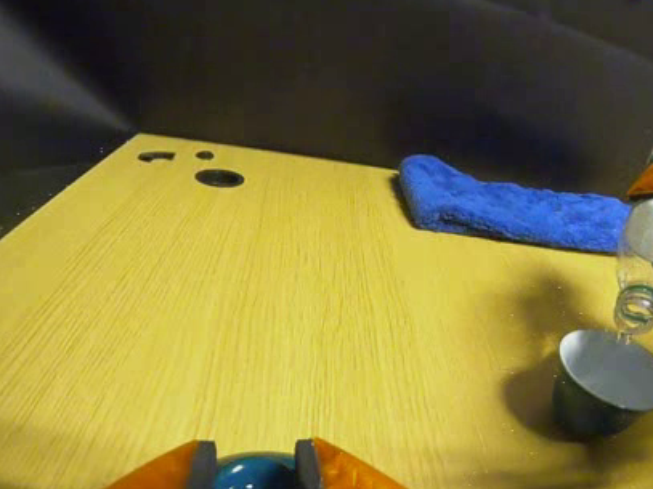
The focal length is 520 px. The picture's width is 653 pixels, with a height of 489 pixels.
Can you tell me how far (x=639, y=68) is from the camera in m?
0.546

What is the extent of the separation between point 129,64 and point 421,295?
44.7 cm

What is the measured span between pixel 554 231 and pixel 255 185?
0.336 m

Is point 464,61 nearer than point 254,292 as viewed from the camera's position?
No

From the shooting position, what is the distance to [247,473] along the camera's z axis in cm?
12.8

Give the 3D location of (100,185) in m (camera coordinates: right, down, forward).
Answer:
(-0.231, -0.069, 0.488)

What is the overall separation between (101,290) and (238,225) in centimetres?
16.3

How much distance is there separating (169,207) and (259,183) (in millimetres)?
122

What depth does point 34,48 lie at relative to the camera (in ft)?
1.640

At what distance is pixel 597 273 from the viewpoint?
0.485 metres

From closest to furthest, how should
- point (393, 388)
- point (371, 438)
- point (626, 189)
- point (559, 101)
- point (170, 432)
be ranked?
point (170, 432) → point (371, 438) → point (393, 388) → point (559, 101) → point (626, 189)

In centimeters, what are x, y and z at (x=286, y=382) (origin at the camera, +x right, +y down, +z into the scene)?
(-2.0, 8.6, 27.2)

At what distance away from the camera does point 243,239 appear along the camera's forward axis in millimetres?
428

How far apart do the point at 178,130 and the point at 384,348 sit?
0.437 m

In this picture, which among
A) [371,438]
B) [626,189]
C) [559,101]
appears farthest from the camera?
[626,189]

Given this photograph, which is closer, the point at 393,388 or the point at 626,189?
the point at 393,388

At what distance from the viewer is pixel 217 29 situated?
0.523 metres

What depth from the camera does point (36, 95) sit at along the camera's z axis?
529mm

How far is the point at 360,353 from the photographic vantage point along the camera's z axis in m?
0.308

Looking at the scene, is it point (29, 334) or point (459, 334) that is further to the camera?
point (459, 334)

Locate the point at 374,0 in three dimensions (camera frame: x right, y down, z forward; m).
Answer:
(0.062, -0.301, 0.506)

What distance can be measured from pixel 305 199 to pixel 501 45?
1.018ft

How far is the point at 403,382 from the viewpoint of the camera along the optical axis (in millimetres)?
289
